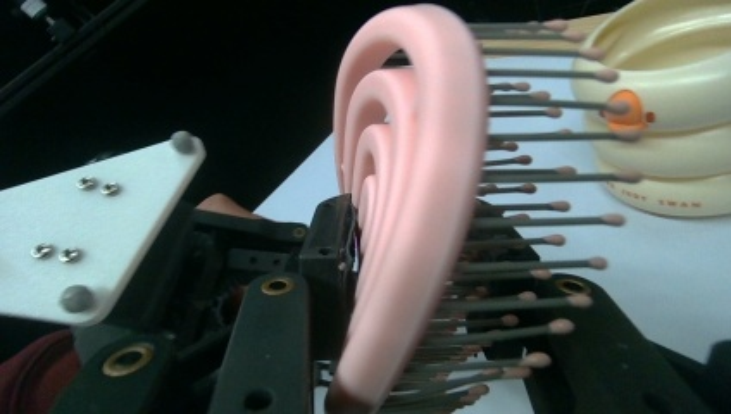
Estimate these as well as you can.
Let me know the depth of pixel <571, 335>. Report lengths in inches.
2.4

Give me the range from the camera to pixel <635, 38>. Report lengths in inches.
8.8

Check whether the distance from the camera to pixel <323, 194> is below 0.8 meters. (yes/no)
yes

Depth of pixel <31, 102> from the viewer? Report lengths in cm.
83.3

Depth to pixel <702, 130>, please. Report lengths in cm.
17.2

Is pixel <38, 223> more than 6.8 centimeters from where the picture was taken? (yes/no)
yes

